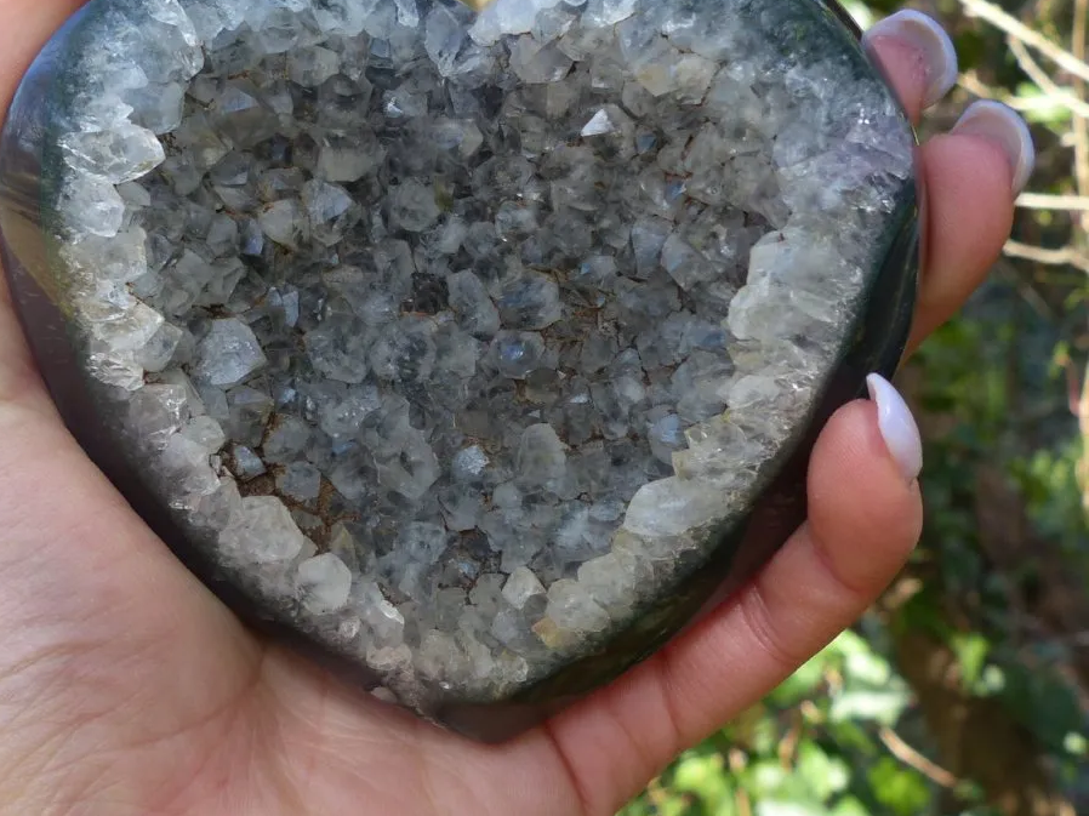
Let me know the depth of the agate heart.
(A) 0.216 metres
(B) 0.438 metres
A
What distance separates point (x=274, y=457) from the camera?
(A) 0.416 metres
(B) 0.108 metres
(C) 0.212 metres
(D) 0.055 metres
C
depth from camera for point (x=773, y=89)
(A) 1.594 metres
(B) 0.199 metres
(C) 0.399 metres
(D) 0.797 metres
B
